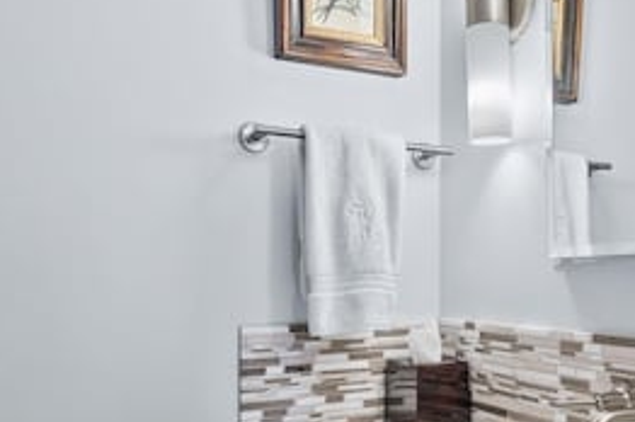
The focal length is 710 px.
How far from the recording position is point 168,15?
4.60 feet

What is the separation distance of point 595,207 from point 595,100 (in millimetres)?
187

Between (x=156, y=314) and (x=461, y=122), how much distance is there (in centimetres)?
76

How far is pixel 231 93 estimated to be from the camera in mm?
1432

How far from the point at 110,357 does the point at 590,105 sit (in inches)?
37.8

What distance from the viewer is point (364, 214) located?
139cm

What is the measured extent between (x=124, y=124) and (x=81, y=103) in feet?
0.25

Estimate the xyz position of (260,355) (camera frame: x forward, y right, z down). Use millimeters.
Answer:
(1405, -107, 285)

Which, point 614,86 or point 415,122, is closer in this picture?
point 614,86

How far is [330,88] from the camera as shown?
1507 mm

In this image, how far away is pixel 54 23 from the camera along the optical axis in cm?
132

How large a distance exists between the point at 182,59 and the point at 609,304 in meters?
0.89

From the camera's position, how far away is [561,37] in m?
1.29

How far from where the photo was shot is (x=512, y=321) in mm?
1367

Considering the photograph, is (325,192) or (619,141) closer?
(619,141)

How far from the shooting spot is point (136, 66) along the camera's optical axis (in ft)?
4.50

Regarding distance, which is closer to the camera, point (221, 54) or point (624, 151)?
point (624, 151)

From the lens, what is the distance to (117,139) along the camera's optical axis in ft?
4.41

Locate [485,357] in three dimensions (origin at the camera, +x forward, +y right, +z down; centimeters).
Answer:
(143, 35, 31)

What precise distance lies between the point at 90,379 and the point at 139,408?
10 centimetres

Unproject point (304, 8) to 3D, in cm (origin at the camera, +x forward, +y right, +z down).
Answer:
(148, -2, -40)
